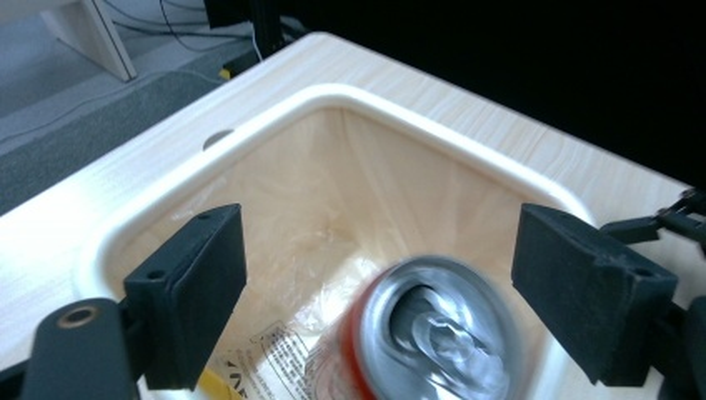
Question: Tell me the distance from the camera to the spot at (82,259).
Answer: Depth: 4.8 inches.

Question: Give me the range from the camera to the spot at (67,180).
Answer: Approximately 13.3 inches.

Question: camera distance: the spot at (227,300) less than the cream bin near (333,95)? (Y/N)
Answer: Y.

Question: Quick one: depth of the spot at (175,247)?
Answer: It's about 3.0 inches away.

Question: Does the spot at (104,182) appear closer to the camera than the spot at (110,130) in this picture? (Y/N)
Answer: Y.

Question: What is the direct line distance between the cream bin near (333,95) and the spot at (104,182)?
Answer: That's roughly 10.5 inches.

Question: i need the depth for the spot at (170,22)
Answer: Around 72.8 inches.

